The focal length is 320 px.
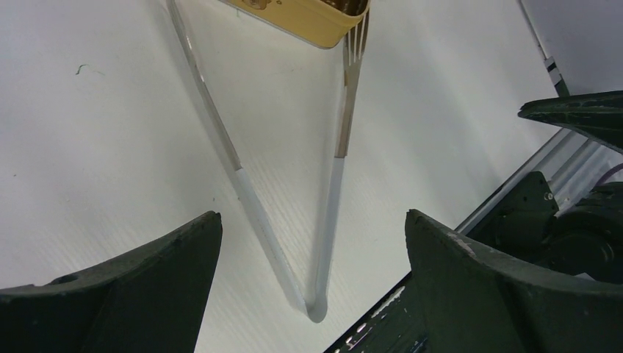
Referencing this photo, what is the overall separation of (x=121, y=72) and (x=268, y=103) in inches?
4.60

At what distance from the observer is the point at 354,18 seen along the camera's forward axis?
261 millimetres

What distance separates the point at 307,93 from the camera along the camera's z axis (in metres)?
0.303

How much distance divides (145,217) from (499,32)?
470 mm

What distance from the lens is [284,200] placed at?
0.941 feet

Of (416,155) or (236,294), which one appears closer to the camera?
(236,294)

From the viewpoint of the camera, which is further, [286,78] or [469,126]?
[469,126]

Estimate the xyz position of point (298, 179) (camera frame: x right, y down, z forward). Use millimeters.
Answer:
(-17, 1, 293)

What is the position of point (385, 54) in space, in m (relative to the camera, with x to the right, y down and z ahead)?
(0.074, -0.133, 0.342)

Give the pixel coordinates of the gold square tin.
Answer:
(301,11)

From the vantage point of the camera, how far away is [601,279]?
0.267 m

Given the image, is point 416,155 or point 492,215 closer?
point 416,155

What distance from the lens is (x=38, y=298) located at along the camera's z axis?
51mm

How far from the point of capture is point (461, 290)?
9.2cm

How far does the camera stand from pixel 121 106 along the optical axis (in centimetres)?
24.2

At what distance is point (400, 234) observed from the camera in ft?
1.091

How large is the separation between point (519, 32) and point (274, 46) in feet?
1.167

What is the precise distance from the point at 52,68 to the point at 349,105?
0.782 feet
